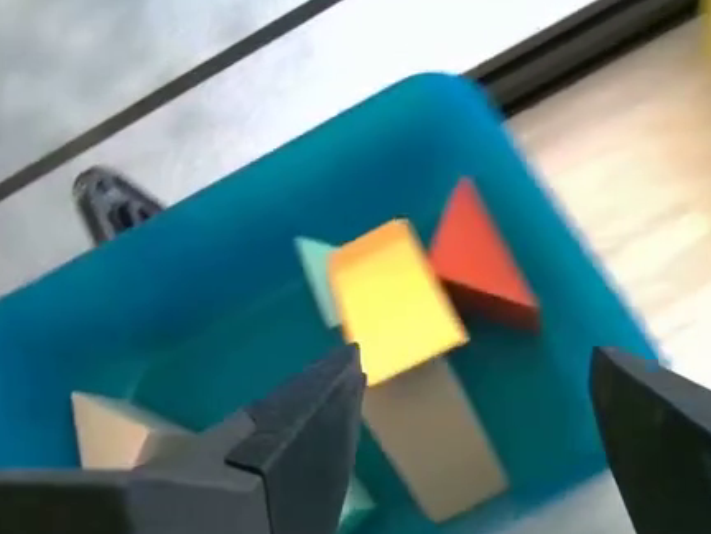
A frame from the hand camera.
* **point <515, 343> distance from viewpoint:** 0.191 m
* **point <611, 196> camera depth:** 0.202 m
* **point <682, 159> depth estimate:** 0.198 m
